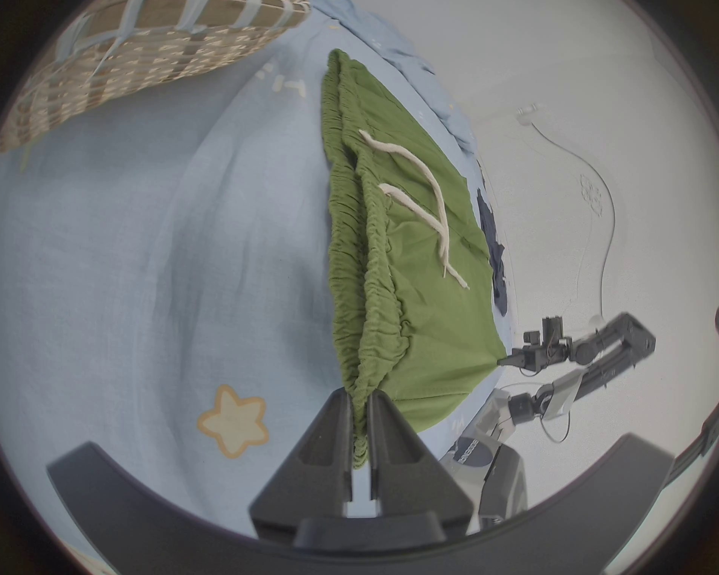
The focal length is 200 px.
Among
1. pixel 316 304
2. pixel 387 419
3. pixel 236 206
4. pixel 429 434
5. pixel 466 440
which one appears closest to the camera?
pixel 387 419

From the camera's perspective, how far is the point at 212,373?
7.2 cm

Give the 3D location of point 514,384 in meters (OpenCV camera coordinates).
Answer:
(0.579, 0.360, 0.563)

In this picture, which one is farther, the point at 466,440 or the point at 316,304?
the point at 466,440

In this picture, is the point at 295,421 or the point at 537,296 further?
the point at 537,296

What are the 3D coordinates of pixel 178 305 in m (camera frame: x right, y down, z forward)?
(-0.080, 0.008, 0.067)

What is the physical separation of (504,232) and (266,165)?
3.680ft

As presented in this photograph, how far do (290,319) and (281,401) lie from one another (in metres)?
0.046

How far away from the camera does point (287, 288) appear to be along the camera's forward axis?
0.349 ft

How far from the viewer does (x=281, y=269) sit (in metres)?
0.105

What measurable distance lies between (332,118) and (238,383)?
210mm

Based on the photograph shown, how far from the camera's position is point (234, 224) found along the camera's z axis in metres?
0.089

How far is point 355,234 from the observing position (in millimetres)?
120

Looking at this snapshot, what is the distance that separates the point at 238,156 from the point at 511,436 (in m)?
0.749

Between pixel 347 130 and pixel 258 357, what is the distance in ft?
0.579

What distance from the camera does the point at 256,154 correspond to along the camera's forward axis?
9.9cm

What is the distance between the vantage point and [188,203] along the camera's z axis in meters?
0.072

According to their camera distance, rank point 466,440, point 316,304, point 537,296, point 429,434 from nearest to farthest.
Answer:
point 316,304
point 429,434
point 466,440
point 537,296

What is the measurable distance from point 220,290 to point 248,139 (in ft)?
0.317

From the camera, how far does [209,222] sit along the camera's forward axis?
8.0 cm

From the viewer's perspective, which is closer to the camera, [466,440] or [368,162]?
[368,162]

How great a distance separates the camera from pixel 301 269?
0.374ft

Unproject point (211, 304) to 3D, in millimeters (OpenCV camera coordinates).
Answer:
(-69, 8, 77)
